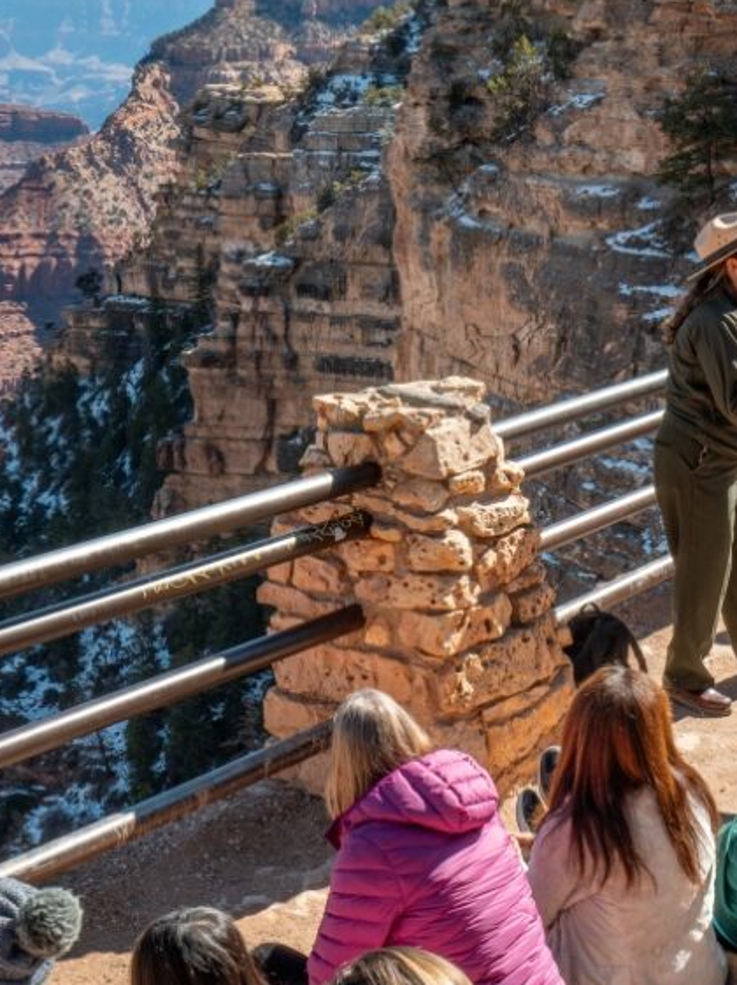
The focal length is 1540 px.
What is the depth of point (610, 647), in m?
4.656
